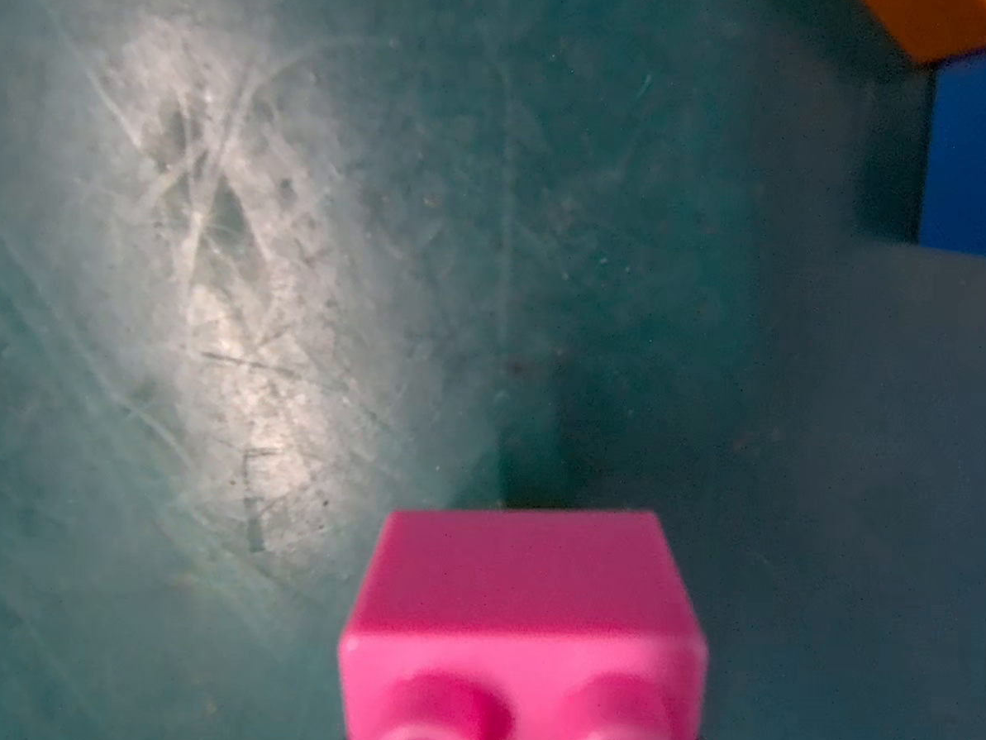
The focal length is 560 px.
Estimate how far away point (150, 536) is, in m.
0.11
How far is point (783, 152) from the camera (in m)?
0.10
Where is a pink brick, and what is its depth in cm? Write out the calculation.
Location: (521, 656)
Endpoints: (345, 703), (701, 703)
Size in pixels = 701 - 345 = 356 px
Real size ≈ 4.0 cm
Distance from the camera = focal length × real size / size in pixels = 560 × 4.0 / 356 = 6.3 cm
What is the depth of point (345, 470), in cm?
11.0
